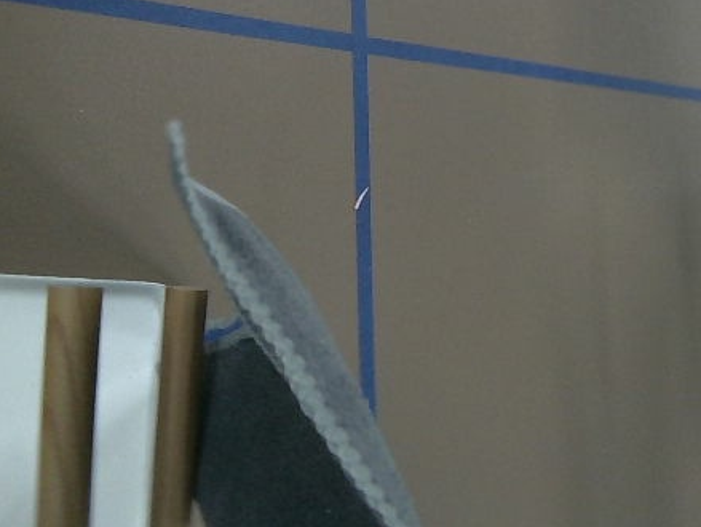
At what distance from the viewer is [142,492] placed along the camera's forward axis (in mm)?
357

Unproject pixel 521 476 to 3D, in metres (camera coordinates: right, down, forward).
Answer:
(0.111, 0.139, 0.488)

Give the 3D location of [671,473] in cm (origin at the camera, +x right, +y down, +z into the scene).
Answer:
(24.7, 16.2, 57.3)

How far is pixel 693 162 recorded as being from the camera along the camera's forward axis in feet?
1.933

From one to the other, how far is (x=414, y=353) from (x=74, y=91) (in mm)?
234

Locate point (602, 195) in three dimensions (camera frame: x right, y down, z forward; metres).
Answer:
(0.182, -0.049, 0.531)

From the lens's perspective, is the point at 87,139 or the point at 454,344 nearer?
the point at 87,139

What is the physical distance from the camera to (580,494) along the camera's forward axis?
0.518m

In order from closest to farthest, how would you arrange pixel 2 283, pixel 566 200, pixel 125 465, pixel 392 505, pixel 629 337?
pixel 392 505 < pixel 2 283 < pixel 125 465 < pixel 566 200 < pixel 629 337

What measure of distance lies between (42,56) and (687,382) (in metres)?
0.512

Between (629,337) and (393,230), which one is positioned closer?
(393,230)

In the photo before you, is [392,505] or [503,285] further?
[503,285]

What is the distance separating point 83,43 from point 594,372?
0.392 metres

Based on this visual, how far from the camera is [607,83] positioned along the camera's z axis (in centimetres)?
53.3

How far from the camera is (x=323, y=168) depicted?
40.7 cm

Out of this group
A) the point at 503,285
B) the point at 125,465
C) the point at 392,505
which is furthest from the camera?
the point at 503,285

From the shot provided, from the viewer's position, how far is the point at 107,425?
13.68 inches

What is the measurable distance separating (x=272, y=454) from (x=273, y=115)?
0.697 feet

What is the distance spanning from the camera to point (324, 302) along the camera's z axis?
40.9cm

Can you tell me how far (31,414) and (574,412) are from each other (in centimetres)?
34.9

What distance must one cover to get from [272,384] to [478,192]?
272 mm

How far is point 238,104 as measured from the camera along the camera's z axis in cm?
38.0

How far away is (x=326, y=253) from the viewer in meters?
0.409
